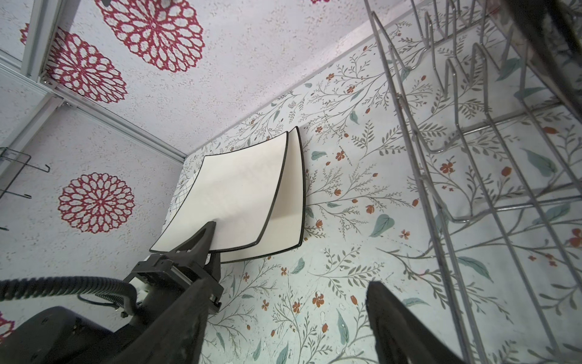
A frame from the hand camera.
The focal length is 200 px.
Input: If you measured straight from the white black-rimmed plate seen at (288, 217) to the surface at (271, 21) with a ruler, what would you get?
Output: 15.3 inches
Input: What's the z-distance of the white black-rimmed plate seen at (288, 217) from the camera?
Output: 13.8 inches
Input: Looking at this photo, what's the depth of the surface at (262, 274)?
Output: 13.2 inches
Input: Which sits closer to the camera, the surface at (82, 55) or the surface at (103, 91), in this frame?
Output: the surface at (82, 55)
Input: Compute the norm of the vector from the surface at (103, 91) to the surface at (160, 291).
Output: 25.3 inches
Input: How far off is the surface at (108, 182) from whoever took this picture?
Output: 25.0 inches
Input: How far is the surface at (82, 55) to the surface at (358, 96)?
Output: 26.5 inches
